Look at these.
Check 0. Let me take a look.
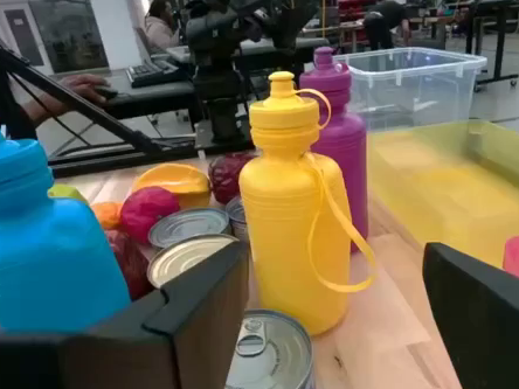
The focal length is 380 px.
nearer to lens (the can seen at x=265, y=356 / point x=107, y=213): the can seen at x=265, y=356
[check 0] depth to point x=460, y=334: 3 in
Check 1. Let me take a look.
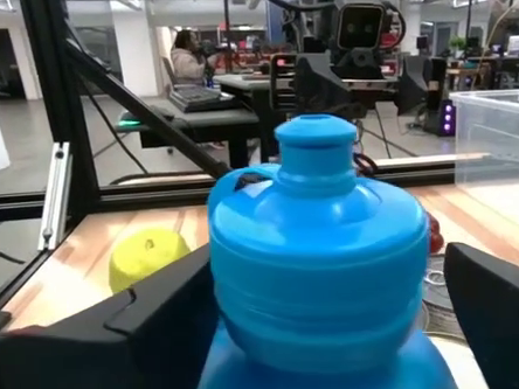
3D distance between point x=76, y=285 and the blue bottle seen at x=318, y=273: 15 in
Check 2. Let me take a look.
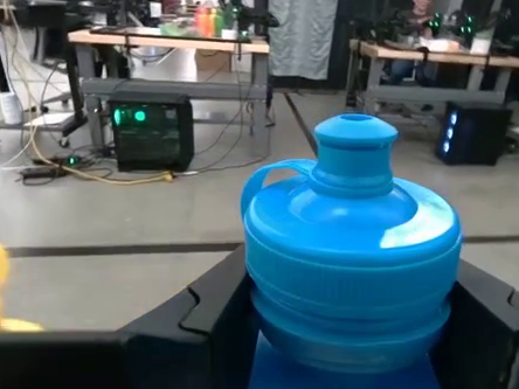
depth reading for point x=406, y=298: 3 in
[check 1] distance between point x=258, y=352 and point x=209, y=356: 1 in
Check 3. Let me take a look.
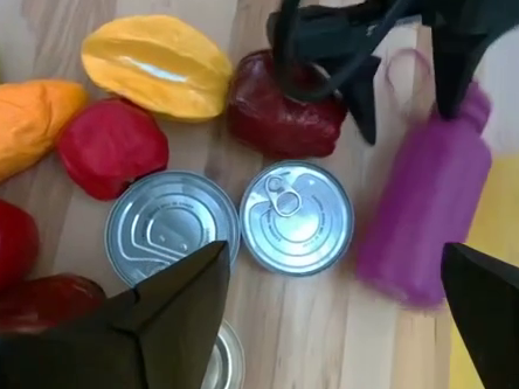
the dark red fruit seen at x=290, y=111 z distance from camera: 10 in
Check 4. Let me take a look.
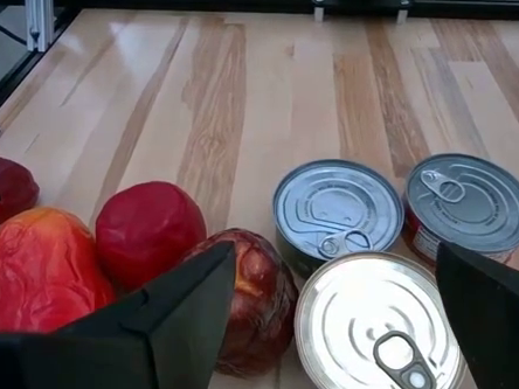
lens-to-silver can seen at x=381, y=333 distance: 7 in
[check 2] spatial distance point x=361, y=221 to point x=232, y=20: 114 in
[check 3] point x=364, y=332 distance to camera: 12 in
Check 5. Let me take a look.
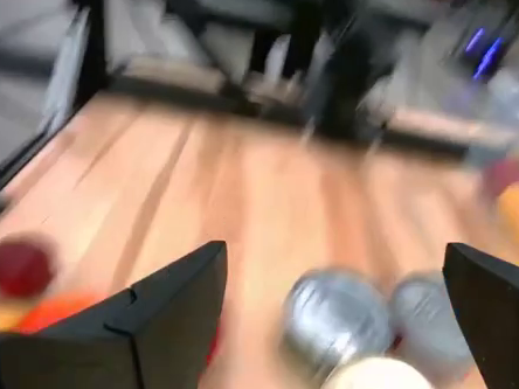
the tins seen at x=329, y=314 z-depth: 11 in
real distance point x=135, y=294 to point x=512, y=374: 3 in
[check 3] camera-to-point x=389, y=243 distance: 10 in
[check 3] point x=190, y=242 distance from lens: 10 in
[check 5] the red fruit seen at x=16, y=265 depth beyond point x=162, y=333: 8 in
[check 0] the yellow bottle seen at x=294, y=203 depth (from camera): 10 in
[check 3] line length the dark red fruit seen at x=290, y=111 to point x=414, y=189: 4 in
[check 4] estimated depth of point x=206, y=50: 17 in
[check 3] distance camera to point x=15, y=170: 10 in
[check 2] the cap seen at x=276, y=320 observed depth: 3 in
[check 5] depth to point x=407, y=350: 11 in
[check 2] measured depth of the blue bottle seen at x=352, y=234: 3 in
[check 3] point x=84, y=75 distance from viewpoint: 12 in
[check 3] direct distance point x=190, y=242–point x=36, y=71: 7 in
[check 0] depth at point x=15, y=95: 28 in
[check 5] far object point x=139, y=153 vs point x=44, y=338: point x=139, y=153
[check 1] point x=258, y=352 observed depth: 3 in
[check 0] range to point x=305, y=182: 10 in
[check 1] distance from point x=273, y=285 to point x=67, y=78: 21 in
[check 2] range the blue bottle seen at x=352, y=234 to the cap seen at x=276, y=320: 1 in
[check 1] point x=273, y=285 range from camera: 3 in
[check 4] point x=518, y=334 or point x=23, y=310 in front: point x=518, y=334
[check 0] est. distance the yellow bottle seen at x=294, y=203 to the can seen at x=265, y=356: 4 in
